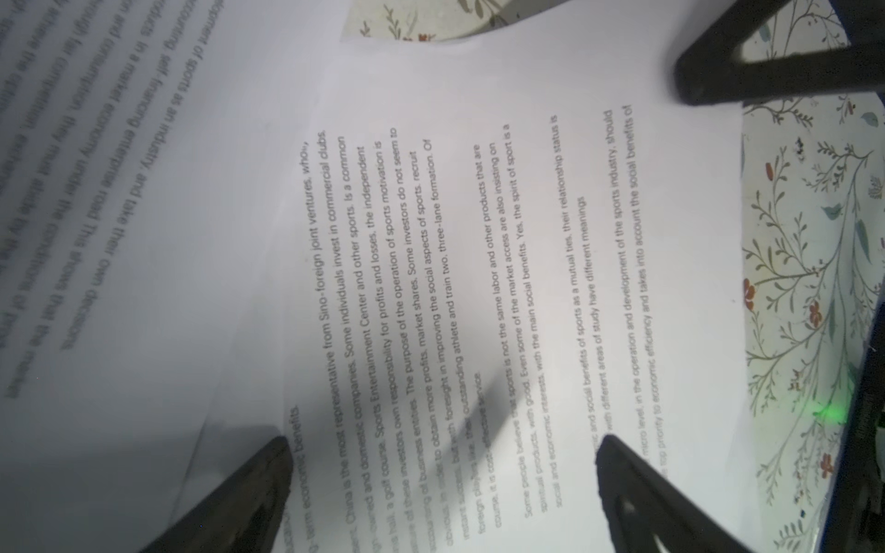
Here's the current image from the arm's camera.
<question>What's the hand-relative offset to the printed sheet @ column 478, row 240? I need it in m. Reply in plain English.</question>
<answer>The displacement from the fingertips to the printed sheet @ column 478, row 240 in the end-effector frame is 0.016 meters right, 0.045 meters up and 0.053 meters forward.</answer>
